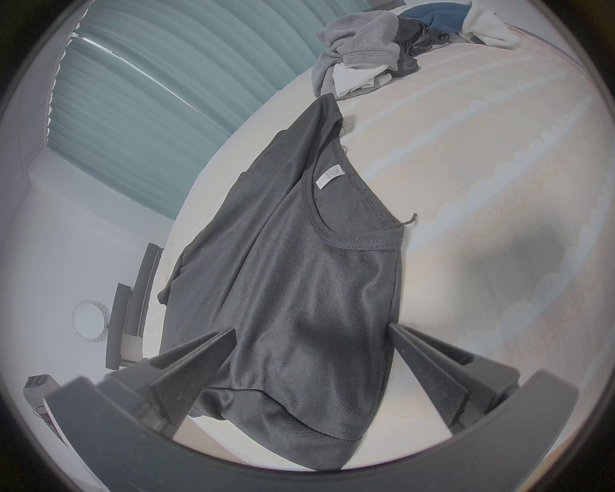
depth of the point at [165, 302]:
36.0cm
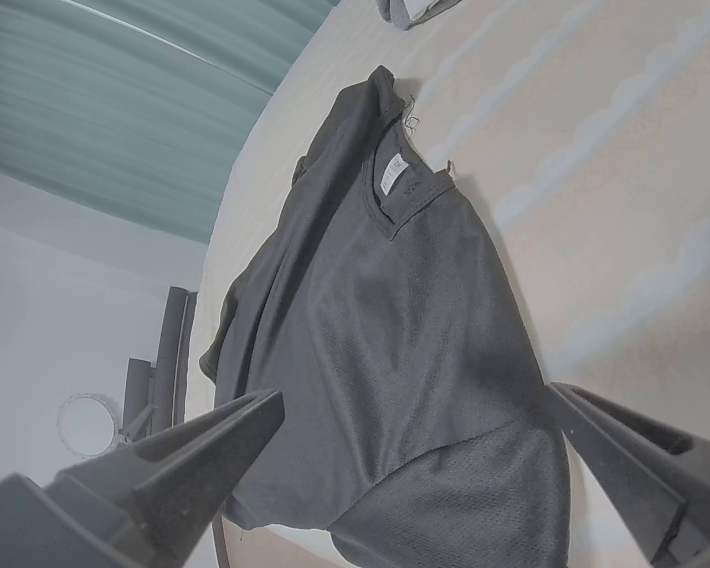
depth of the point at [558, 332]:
10.1cm
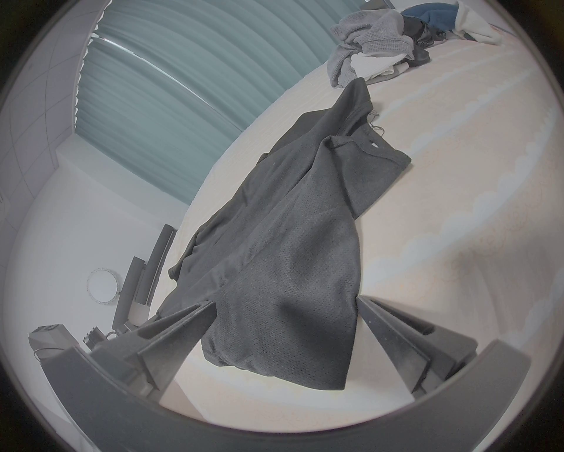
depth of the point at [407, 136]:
10.3cm
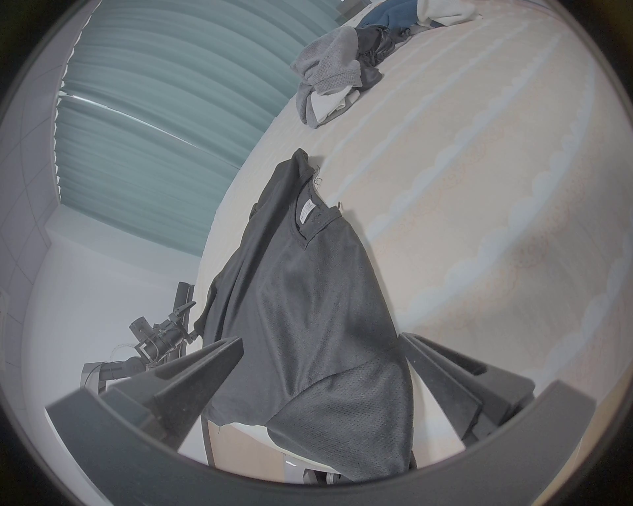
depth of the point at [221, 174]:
146.8cm
